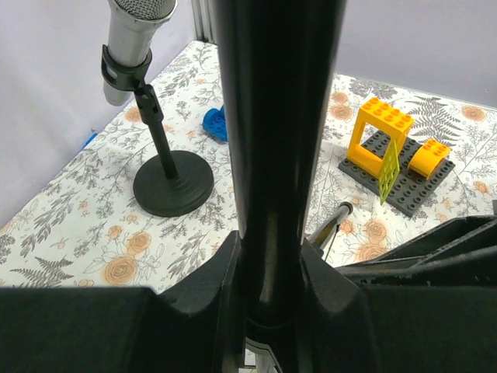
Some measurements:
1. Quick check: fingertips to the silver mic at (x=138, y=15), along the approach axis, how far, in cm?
16.0 centimetres
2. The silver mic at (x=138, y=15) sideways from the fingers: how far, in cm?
left by 9.3 centimetres
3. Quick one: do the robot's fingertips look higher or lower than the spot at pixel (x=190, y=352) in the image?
higher
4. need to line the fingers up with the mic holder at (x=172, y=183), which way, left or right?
left
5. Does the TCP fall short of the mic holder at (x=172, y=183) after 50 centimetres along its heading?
no
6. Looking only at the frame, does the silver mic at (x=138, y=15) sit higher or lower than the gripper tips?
higher
